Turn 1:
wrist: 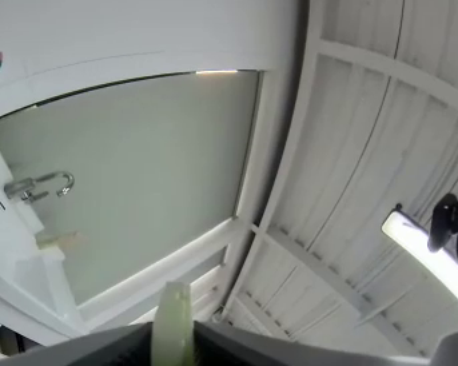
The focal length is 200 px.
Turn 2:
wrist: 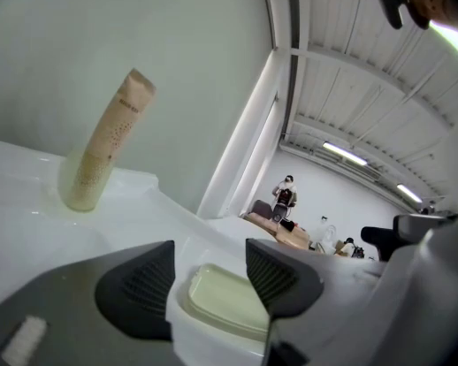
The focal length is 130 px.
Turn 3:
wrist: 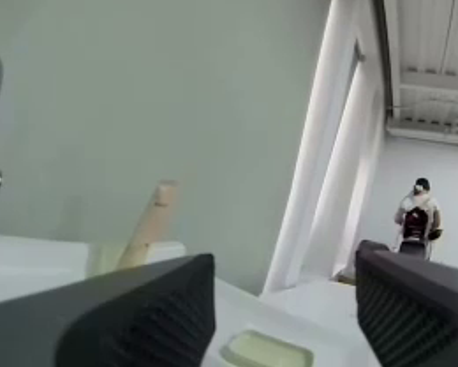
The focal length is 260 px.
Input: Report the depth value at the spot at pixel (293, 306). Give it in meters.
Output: Approx. 1.17 m
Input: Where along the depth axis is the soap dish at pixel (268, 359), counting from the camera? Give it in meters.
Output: Approx. 0.36 m
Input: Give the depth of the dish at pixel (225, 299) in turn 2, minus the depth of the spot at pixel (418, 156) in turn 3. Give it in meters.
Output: -3.39 m
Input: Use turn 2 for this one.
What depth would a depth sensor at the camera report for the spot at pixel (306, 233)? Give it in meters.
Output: Approx. 2.13 m
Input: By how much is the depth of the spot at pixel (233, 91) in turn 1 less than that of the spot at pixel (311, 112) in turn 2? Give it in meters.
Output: 0.94 m
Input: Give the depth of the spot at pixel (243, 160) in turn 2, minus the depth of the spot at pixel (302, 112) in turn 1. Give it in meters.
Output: -0.46 m
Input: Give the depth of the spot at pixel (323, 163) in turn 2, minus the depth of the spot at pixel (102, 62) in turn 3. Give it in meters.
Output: 2.98 m
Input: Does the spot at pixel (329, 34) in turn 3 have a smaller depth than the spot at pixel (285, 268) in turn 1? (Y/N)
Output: Y
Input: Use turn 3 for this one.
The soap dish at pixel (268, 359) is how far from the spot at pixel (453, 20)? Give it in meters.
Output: Approx. 2.77 m
